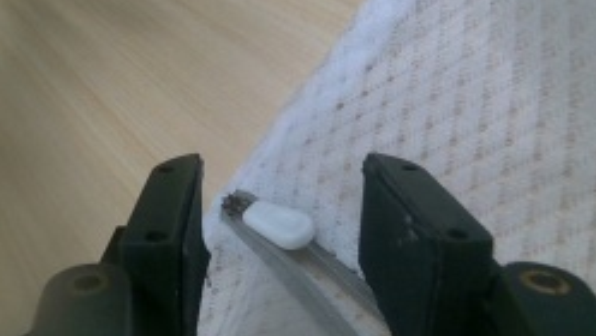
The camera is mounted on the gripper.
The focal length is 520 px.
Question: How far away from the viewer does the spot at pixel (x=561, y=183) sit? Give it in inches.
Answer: 4.6

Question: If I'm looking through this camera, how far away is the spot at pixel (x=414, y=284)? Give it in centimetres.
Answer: 7.7

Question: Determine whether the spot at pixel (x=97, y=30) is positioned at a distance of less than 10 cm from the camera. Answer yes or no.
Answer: No.

